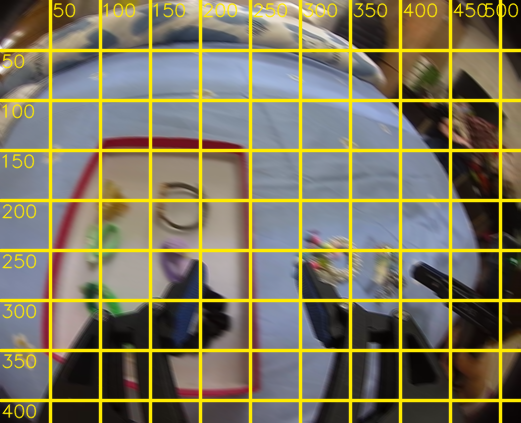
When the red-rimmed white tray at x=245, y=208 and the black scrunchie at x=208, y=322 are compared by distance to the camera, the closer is the black scrunchie.
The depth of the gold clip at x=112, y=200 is 18.3 centimetres.
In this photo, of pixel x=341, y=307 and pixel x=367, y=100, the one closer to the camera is pixel x=341, y=307.
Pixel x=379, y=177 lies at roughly 36.2 centimetres from the camera.
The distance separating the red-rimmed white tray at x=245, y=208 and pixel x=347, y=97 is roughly 63.9 centimetres.
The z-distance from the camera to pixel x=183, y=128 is 29.0 centimetres.
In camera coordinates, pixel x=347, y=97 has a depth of 56.9 centimetres.
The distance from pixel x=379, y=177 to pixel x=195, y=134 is 37.0 centimetres.
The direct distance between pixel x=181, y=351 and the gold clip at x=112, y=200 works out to 17.0 centimetres.
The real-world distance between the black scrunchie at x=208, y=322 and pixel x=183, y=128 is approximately 27.8 centimetres.
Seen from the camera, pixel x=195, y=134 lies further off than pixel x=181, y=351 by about 15.1 centimetres.
